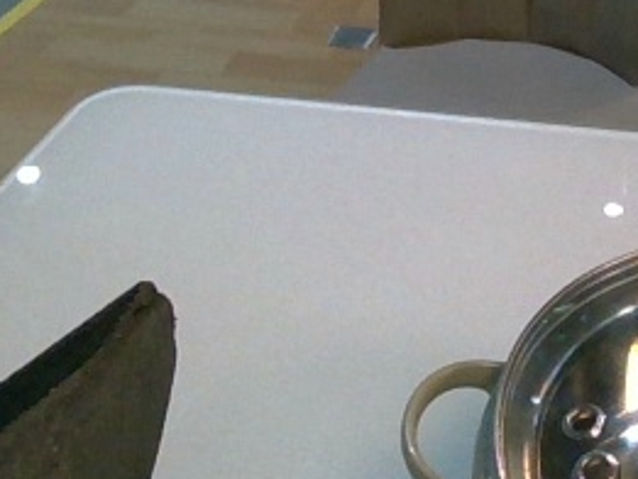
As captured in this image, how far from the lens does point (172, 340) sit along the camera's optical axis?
0.108 metres

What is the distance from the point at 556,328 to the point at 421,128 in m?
0.431

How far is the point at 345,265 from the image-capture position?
68.1 cm

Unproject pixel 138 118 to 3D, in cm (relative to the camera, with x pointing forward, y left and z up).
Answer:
(84.5, 14.8, 10.3)

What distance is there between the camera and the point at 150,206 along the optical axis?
29.32 inches

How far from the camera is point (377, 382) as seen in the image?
590mm

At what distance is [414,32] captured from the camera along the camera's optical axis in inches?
61.12

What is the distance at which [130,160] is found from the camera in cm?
79.6

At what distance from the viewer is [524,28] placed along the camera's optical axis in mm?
1551

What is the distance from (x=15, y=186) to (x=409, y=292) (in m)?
0.317

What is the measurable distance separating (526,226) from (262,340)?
210 millimetres

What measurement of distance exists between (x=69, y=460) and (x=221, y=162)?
70.6 centimetres

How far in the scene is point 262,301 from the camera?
2.158ft

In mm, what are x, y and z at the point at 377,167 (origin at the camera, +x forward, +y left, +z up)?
(767, -47, 57)

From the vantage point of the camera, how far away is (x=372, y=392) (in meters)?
0.583

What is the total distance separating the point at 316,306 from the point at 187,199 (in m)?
0.157

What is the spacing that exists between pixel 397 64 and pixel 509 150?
0.773 m

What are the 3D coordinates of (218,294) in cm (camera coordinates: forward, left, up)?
(66.5, 6.3, -3.4)
